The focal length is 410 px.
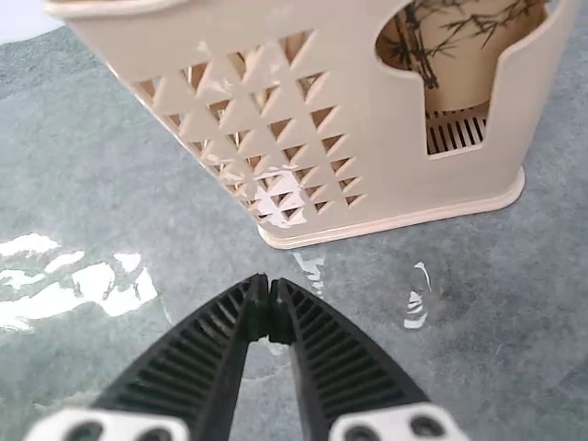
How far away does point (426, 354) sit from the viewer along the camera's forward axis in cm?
19.0

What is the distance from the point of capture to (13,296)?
28.2cm

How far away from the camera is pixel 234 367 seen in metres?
0.10

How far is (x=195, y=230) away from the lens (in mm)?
260

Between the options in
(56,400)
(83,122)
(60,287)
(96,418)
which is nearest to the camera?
(96,418)

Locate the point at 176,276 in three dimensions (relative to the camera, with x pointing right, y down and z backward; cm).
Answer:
(-7.6, 3.3, -24.9)

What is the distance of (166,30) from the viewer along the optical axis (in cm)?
10.9

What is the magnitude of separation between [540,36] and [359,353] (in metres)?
0.10

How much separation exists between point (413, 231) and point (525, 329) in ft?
0.22

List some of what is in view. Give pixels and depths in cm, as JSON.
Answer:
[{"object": "basket", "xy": [303, 118], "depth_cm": 14.2}, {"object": "bamboo-printed cup", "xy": [460, 41], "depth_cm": 12.6}]

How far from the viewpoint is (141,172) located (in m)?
0.30

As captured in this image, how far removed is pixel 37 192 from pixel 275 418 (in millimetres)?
255

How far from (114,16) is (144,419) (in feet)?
0.31

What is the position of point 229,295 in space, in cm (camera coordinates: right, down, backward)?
(-2.1, 2.2, -12.1)

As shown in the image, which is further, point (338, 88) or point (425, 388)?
point (425, 388)

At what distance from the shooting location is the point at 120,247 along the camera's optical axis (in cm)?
27.2

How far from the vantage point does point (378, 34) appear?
0.410 feet

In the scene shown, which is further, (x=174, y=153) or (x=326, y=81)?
(x=174, y=153)
